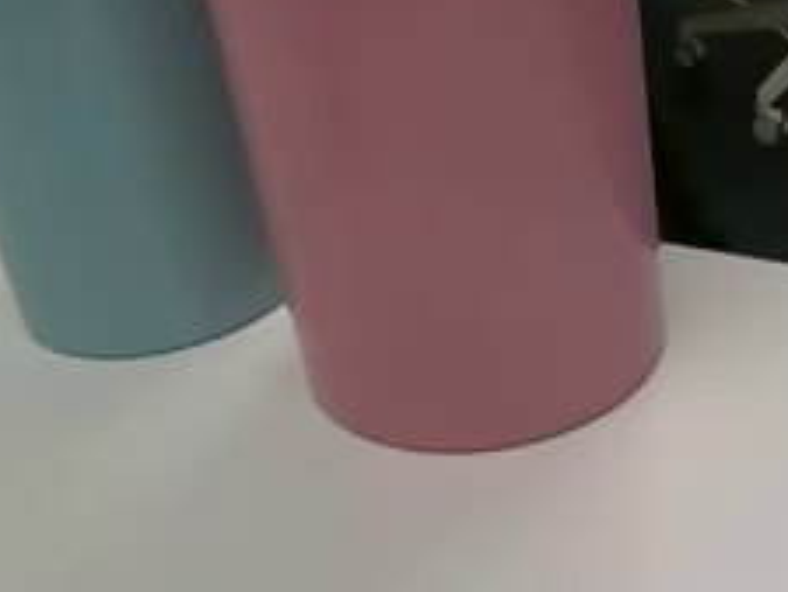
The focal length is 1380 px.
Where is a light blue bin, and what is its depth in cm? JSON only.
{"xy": [71, 33], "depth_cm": 54.5}
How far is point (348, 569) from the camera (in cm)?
46.3
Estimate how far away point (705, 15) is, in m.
2.879
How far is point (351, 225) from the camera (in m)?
0.476
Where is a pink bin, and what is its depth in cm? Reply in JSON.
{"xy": [432, 47], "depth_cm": 43.6}
